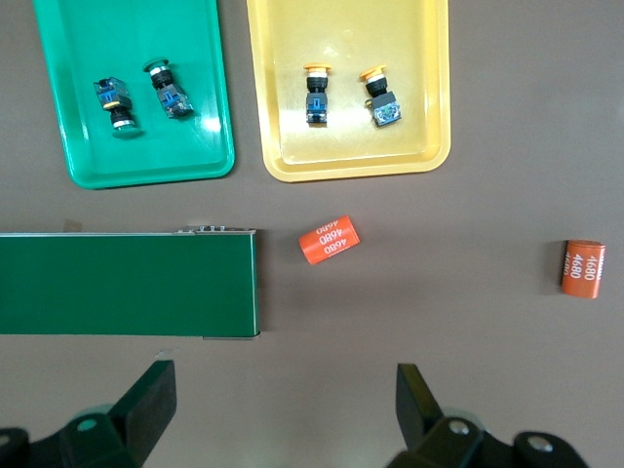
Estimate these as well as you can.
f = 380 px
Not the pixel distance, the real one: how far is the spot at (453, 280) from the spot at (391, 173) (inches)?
Just about 7.8 inches.

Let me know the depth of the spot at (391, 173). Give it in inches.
About 21.1 inches from the camera.

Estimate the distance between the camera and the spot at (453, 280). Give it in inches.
Maybe 23.0 inches.

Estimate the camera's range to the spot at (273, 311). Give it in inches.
Roughly 23.9 inches.

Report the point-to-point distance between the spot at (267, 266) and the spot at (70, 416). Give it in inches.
About 17.8 inches, straight-line.

